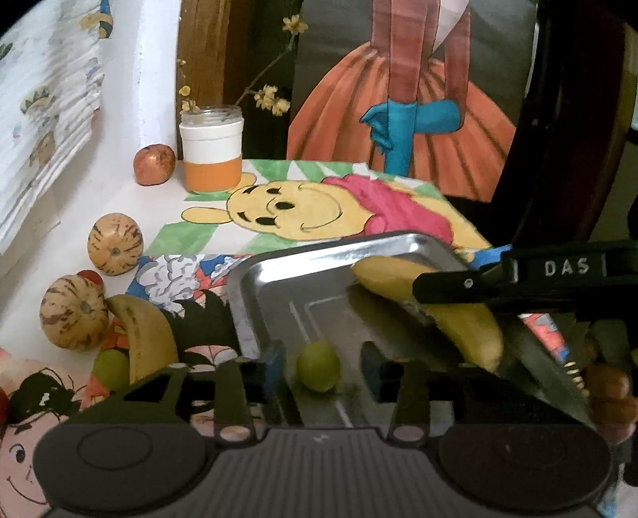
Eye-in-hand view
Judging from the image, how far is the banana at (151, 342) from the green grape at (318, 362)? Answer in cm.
about 9.3 centimeters
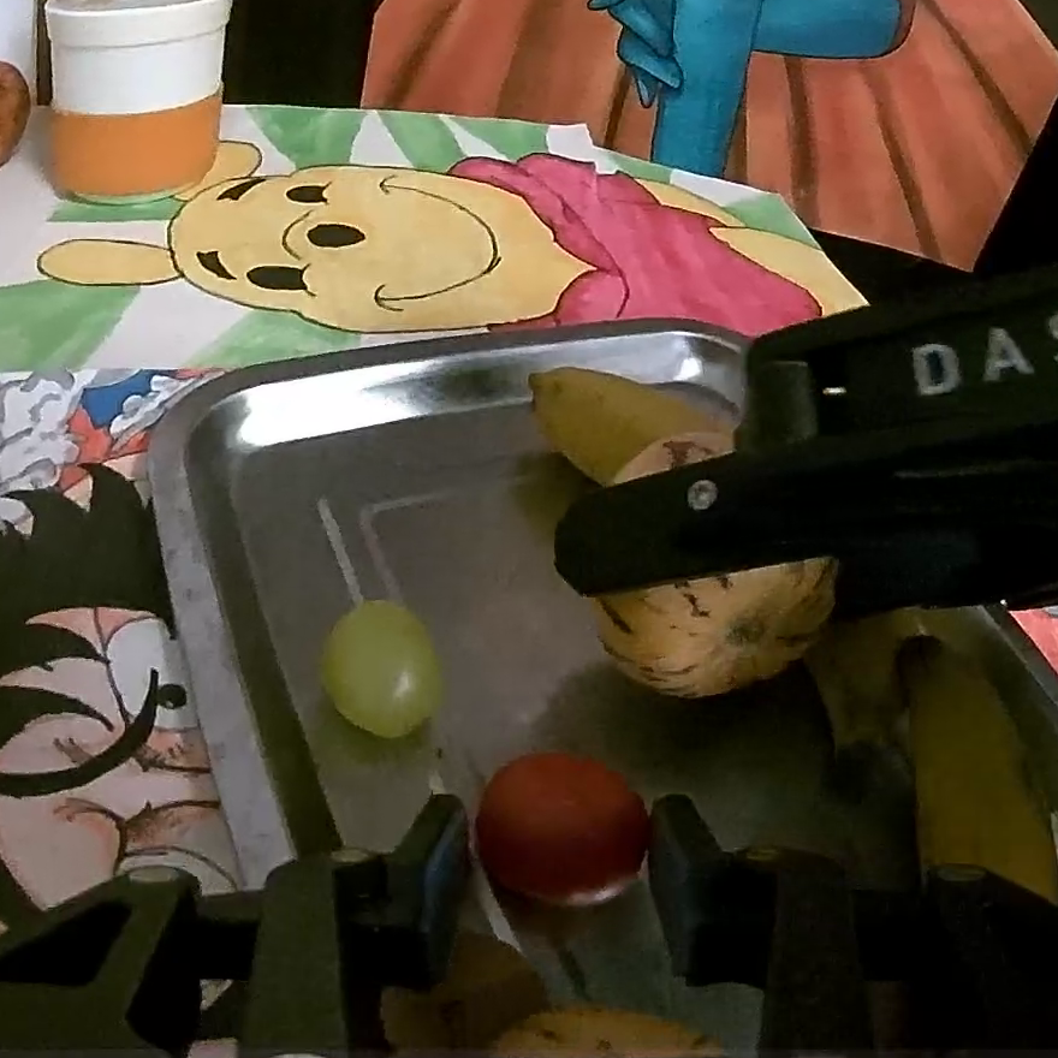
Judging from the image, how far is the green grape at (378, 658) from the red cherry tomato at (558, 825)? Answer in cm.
about 5.0 centimeters
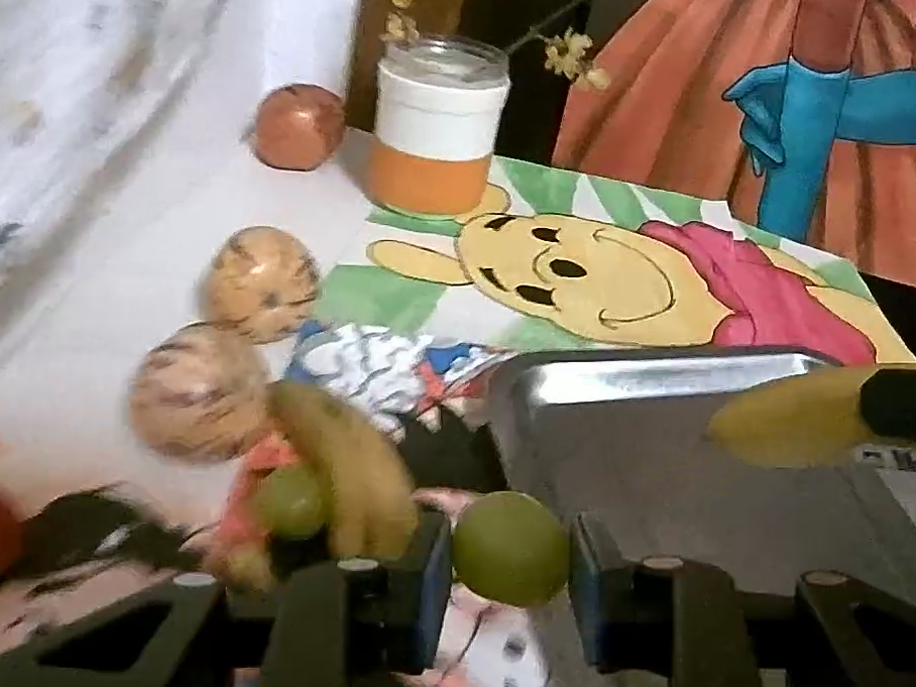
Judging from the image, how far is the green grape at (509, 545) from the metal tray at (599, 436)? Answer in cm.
about 18.9 centimeters
